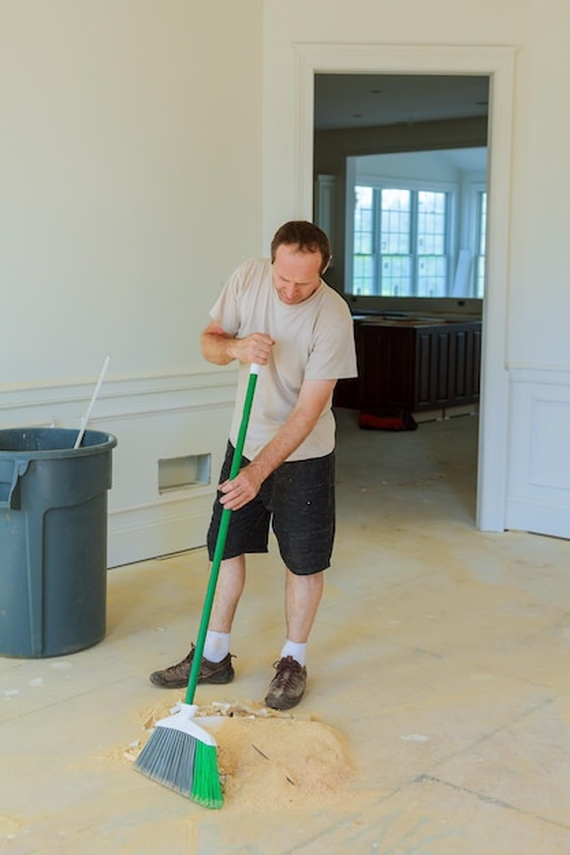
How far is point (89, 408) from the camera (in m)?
3.496
